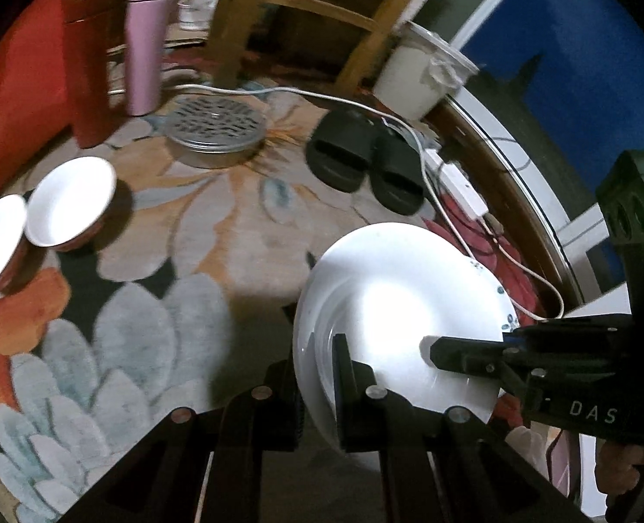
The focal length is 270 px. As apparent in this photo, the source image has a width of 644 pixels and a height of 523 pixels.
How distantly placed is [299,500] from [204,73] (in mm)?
671

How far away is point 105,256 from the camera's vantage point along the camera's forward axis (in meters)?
0.20

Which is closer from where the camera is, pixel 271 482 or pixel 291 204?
pixel 271 482

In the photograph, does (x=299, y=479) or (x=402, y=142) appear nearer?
(x=299, y=479)

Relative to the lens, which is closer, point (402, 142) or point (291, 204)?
point (291, 204)

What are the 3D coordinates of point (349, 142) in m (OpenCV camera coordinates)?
(0.039, -0.171, 0.354)

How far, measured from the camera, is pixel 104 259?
0.20 meters

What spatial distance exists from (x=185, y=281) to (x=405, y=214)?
31.8 cm

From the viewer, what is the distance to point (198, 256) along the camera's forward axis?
0.791 feet

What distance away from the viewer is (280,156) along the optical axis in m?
0.35

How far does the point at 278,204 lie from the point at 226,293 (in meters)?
0.13

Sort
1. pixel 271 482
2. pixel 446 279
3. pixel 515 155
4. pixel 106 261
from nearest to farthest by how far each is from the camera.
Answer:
pixel 446 279
pixel 271 482
pixel 106 261
pixel 515 155

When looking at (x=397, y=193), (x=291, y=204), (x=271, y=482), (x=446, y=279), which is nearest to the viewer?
(x=446, y=279)

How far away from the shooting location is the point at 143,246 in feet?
0.72

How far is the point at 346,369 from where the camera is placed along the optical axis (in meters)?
0.09

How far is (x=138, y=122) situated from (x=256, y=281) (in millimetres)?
313

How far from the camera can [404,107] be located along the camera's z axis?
23.53 inches

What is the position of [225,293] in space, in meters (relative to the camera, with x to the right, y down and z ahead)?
(-0.089, 0.029, 0.235)

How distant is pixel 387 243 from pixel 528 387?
0.290 feet

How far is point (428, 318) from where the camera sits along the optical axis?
141mm

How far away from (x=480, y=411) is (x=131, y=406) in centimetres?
24.8

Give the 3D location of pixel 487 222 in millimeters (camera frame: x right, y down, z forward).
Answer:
(384, -96, 532)

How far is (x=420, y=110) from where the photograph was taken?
1.982ft
